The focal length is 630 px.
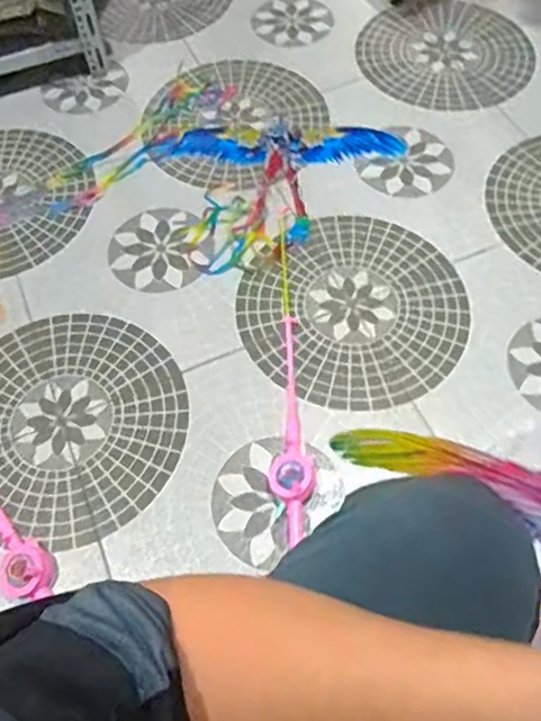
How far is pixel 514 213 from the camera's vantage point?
1.115 m

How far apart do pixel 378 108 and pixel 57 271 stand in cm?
71.1

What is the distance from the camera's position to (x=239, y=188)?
1165mm

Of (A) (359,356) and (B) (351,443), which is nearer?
(B) (351,443)

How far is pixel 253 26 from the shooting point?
1.377 m

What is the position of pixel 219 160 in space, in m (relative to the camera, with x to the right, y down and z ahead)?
(-0.099, -0.391, 1.201)

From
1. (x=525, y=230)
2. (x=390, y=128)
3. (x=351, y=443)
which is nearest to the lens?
(x=351, y=443)

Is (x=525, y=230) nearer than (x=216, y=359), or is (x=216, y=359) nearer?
(x=216, y=359)

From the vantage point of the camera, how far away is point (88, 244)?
110.2 centimetres

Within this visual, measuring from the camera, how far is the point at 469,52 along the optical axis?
51.71 inches

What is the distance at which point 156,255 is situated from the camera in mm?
1088

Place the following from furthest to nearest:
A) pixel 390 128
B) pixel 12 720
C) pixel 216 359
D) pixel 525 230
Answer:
pixel 390 128 → pixel 525 230 → pixel 216 359 → pixel 12 720

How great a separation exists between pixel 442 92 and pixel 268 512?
923 millimetres

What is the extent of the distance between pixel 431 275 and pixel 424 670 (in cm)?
81.9

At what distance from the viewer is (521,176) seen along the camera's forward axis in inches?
45.36

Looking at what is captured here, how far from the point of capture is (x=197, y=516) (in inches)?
34.86

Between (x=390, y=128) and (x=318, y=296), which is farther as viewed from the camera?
(x=390, y=128)

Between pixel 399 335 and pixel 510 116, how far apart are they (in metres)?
0.555

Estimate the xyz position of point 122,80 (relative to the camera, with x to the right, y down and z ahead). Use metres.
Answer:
(-0.315, -0.596, 1.299)

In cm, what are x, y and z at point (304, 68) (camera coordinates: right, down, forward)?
(7.2, -62.7, 131.5)

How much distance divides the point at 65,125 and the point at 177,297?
49.5cm

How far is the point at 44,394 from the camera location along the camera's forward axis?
969mm

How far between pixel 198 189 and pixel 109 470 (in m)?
0.548
